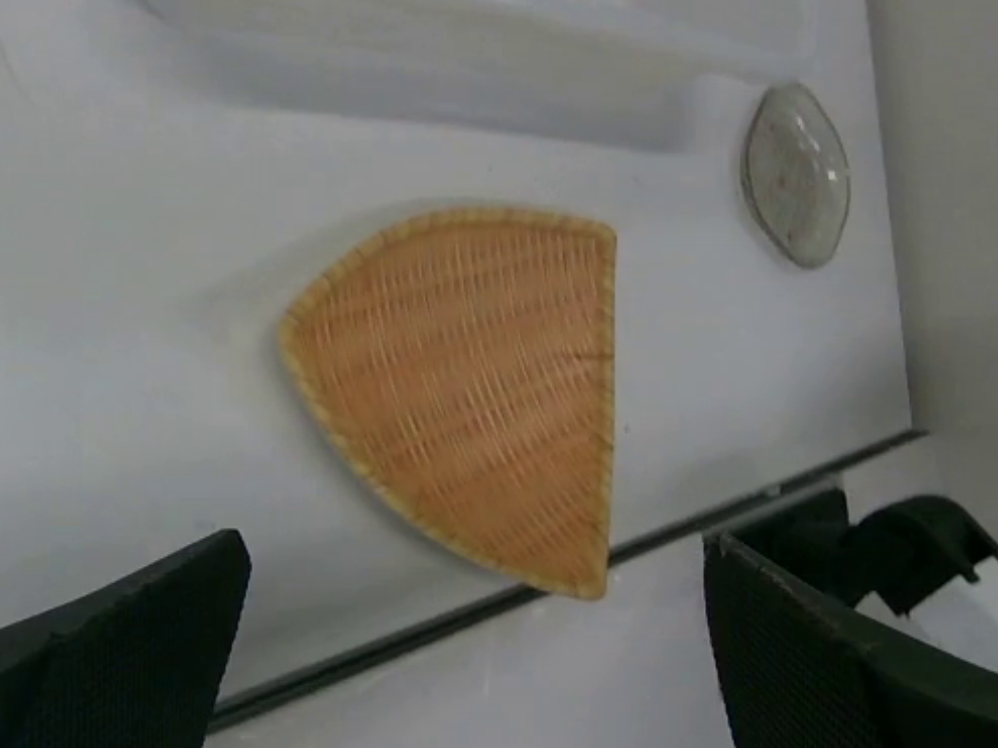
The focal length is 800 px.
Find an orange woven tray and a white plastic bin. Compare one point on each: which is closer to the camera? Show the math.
Orange woven tray: at (450, 353), depth ≈ 44.7 cm
White plastic bin: at (593, 37), depth ≈ 37.2 cm
Comparison: 37.2 < 44.7
Answer: white plastic bin
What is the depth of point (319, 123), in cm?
40.5
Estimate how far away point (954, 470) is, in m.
0.797
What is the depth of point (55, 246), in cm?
33.1
